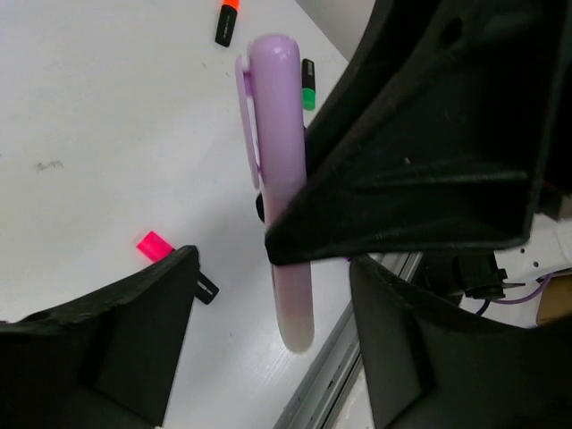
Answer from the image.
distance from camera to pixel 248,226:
0.472 m.
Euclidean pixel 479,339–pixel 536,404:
0.009 m.
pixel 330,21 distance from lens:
0.724 m.
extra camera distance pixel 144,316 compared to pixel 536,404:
0.051 m.
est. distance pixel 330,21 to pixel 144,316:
0.776 m.
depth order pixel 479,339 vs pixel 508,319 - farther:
Pixel 508,319.
